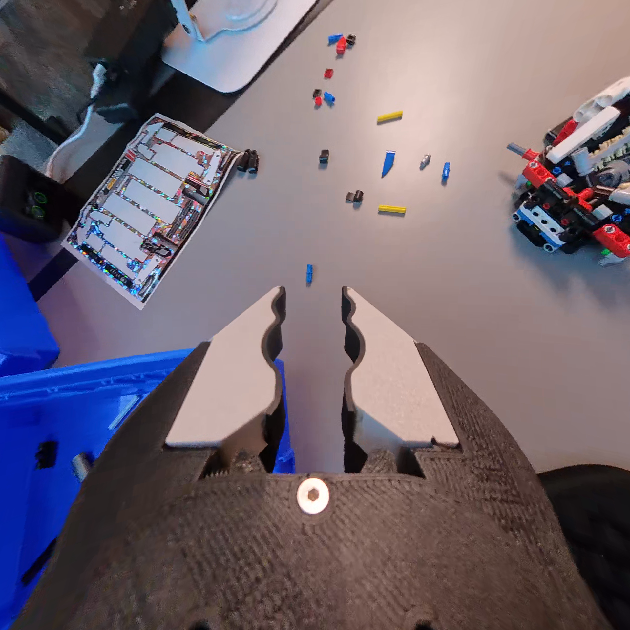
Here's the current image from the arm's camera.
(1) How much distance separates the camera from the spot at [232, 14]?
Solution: 0.323 meters.
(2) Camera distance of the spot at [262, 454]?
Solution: 0.161 meters.
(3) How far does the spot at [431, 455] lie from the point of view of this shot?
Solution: 0.061 meters.
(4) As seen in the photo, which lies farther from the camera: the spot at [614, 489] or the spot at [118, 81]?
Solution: The spot at [118, 81].
